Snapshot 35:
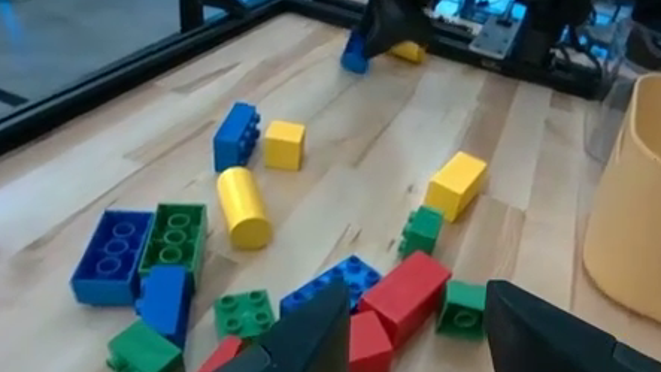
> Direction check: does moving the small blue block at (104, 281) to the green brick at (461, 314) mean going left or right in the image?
right
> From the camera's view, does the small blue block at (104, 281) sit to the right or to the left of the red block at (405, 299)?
left
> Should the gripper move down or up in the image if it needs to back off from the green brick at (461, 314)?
up
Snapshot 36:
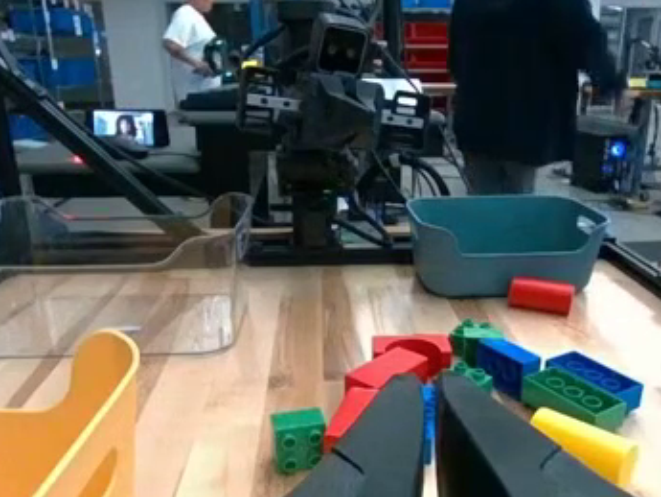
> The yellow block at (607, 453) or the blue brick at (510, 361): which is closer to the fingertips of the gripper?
yellow block
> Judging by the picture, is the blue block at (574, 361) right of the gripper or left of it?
right
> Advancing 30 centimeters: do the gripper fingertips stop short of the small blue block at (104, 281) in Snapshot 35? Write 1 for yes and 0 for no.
0
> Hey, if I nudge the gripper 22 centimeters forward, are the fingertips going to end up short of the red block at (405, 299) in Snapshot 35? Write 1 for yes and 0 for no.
0
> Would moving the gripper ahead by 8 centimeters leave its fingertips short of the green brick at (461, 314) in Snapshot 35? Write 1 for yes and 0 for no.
1
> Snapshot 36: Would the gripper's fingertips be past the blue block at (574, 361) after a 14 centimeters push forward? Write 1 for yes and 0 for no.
0
